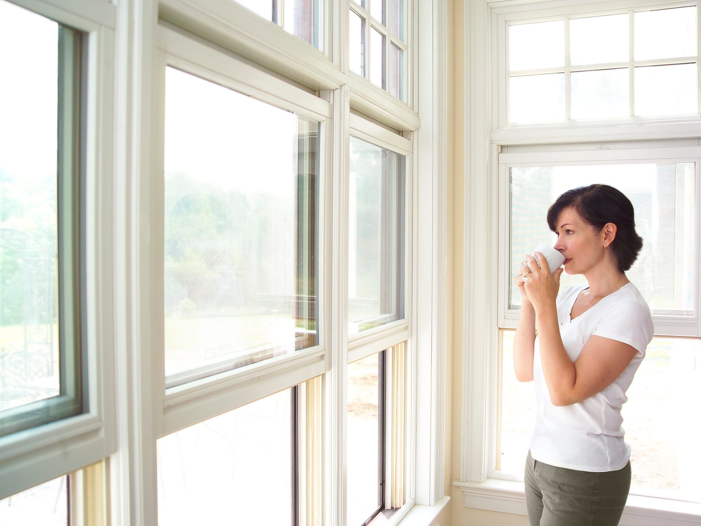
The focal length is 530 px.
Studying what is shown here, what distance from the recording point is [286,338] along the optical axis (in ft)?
4.30

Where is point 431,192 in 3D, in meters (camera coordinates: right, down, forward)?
(0.32, -0.28, 2.11)

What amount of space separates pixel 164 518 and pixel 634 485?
199 centimetres

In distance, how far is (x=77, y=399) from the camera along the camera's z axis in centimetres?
82

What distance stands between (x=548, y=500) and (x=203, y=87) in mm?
1340

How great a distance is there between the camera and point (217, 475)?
3.79ft

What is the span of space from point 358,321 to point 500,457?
1.16 meters

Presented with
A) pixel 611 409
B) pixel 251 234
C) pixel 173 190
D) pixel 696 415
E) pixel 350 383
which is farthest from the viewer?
pixel 696 415

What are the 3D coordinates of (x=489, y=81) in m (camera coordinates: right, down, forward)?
(0.61, -0.80, 2.31)

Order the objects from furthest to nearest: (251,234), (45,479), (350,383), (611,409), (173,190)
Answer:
1. (350,383)
2. (611,409)
3. (251,234)
4. (173,190)
5. (45,479)

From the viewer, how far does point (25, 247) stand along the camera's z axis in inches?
29.6

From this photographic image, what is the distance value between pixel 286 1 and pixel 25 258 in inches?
35.2

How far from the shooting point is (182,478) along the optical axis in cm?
107

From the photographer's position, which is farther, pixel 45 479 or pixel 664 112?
pixel 664 112

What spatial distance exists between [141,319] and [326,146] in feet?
2.45

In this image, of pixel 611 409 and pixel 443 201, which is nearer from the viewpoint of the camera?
pixel 611 409

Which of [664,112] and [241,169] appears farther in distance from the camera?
[664,112]

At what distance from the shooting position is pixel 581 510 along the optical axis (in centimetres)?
138

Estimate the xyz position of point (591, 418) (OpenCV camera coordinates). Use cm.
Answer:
(65, 42, 139)

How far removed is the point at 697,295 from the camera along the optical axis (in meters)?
2.05

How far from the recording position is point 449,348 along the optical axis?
7.59 ft

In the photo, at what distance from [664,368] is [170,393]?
200 centimetres

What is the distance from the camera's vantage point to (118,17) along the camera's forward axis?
33.2 inches
